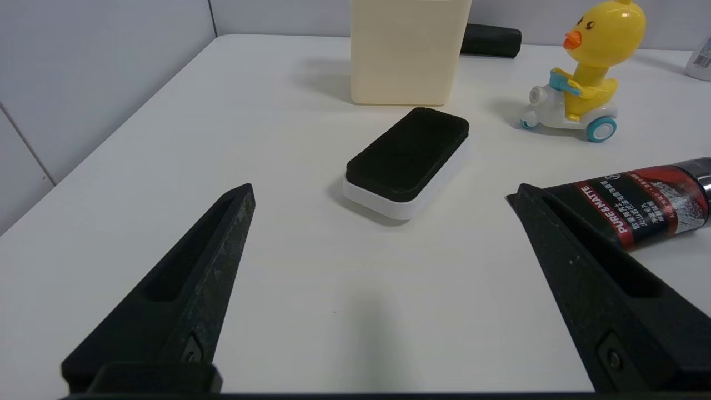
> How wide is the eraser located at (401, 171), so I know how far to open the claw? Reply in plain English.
6.3 cm, roughly.
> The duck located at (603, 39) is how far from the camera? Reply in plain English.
29.4 cm.
